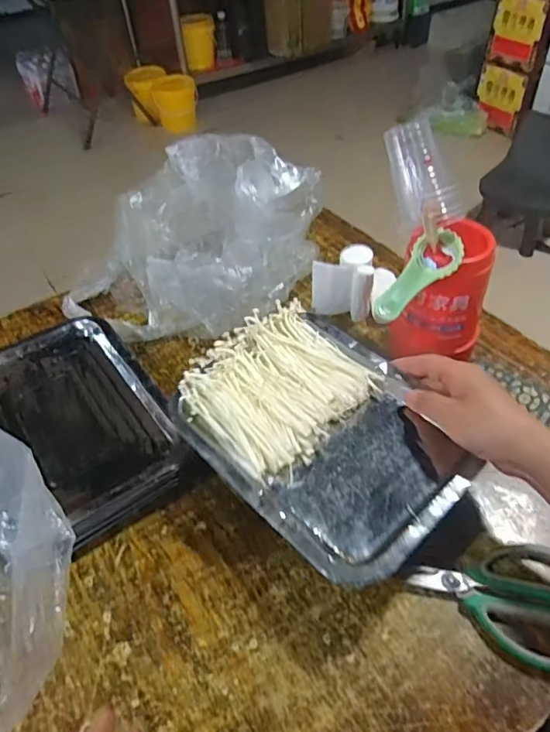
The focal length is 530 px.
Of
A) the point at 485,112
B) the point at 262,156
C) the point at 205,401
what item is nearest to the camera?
the point at 205,401

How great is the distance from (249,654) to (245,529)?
0.335 feet

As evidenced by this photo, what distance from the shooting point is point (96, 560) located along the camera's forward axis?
1.534ft

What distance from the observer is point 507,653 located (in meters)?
0.399

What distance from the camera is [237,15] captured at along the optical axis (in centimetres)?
249.0

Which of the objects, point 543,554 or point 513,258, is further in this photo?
point 513,258

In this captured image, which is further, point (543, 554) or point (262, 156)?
point (262, 156)

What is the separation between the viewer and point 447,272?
49.2 cm

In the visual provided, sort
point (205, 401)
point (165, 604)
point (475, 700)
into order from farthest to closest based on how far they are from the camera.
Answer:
point (205, 401) > point (165, 604) > point (475, 700)

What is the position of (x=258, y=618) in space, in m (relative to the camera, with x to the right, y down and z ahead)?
(-0.013, 0.204, 0.429)

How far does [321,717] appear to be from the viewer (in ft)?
1.247

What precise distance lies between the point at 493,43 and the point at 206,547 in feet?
7.550

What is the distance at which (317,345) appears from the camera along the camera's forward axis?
0.527 m

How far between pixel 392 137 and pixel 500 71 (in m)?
1.963

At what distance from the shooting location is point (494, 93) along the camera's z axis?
6.993 feet

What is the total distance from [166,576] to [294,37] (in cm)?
267.1

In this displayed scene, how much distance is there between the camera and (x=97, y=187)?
236.0 centimetres

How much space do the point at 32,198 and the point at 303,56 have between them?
4.716 ft

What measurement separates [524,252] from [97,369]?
1.579 meters

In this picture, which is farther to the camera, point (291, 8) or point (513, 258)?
point (291, 8)

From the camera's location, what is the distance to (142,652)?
1.365ft

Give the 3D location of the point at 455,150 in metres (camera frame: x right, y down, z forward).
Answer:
(0.802, -0.961, 2.365)

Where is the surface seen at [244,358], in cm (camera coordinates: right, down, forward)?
(-3.0, -0.7, 51.5)
